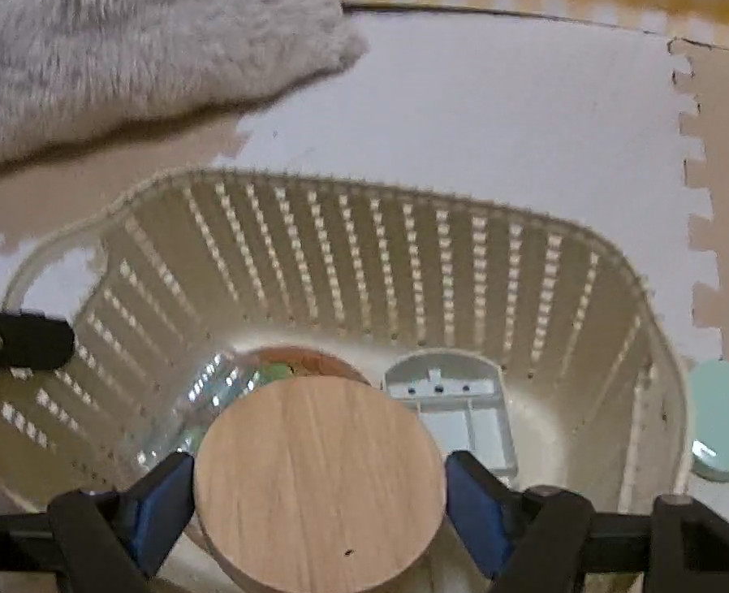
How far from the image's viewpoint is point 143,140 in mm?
401

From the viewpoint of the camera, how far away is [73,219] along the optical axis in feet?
1.187

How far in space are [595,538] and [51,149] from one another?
46.2 centimetres

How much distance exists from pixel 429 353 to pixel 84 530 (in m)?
0.177

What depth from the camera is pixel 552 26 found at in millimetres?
414

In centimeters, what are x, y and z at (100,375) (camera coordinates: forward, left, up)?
(21.8, 10.2, -3.1)

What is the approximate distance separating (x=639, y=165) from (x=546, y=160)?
0.056 meters

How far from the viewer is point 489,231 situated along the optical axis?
0.632 feet

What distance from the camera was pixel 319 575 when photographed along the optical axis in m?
0.119

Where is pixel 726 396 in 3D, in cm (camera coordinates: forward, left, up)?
(21.8, -15.2, -4.0)

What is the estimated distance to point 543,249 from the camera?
0.188 meters

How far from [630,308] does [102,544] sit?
0.150 metres

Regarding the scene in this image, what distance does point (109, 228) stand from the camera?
21.2cm

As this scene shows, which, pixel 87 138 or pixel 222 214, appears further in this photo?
pixel 87 138

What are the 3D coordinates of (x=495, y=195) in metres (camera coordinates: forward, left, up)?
(0.321, -0.071, 0.055)

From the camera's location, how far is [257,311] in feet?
0.896

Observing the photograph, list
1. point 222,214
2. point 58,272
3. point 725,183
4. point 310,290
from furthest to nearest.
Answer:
point 58,272, point 725,183, point 310,290, point 222,214

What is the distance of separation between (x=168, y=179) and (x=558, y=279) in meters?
0.145

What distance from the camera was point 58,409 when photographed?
198mm

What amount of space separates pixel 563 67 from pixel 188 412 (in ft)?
1.073

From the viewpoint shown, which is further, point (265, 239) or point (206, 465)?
point (265, 239)

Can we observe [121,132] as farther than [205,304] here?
Yes

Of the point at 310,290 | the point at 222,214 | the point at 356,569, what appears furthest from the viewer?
the point at 310,290
